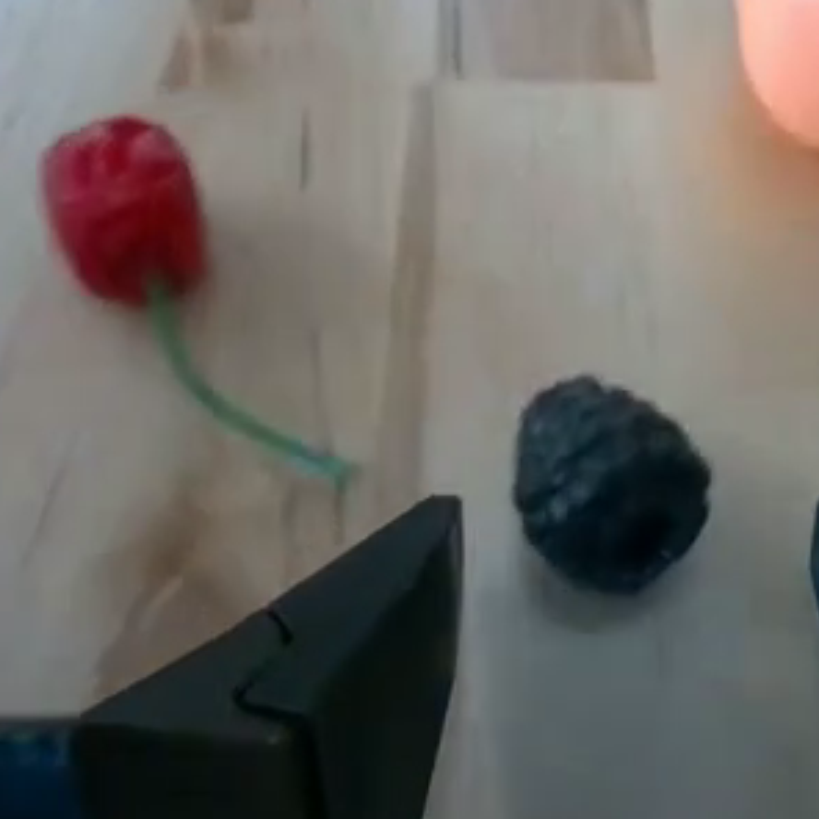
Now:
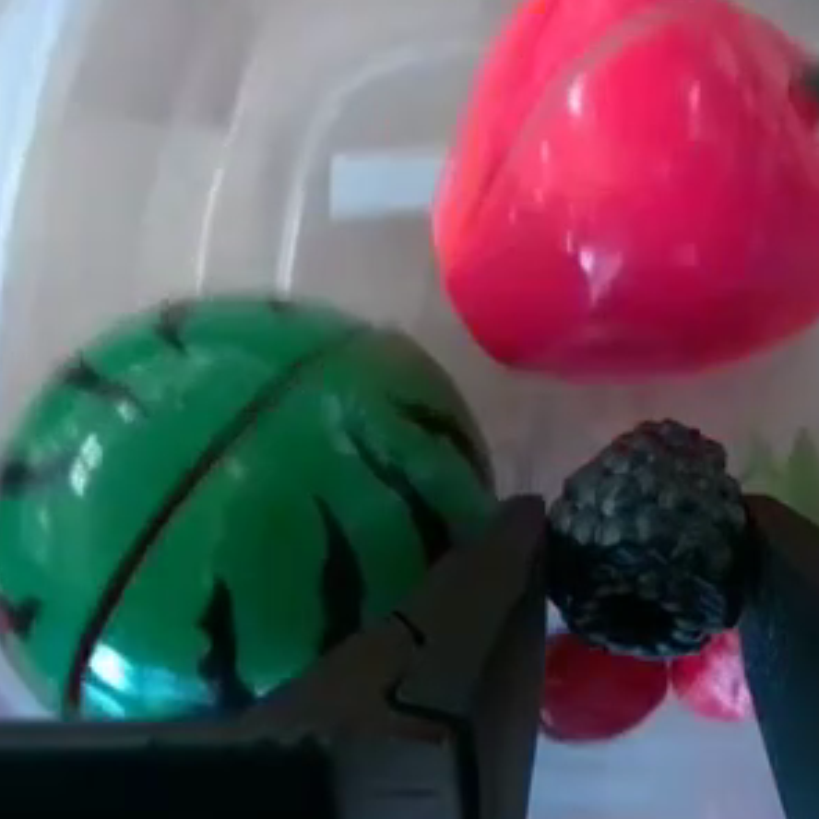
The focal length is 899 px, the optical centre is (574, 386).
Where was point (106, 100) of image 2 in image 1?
out of view
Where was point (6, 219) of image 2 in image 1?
out of view
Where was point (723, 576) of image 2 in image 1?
on the gripper
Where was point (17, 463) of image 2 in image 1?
out of view
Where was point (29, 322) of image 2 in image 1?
out of view
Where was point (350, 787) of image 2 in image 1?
on the gripper
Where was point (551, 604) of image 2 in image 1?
on the gripper
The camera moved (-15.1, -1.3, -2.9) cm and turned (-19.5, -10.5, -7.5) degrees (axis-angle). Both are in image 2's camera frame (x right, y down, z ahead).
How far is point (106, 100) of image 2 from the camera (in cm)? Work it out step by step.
Match in image 1: out of view, so can't triangulate
Depth ≈ 17.5 cm
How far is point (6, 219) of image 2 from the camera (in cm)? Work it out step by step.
Match in image 1: out of view, so can't triangulate
Depth ≈ 17.1 cm
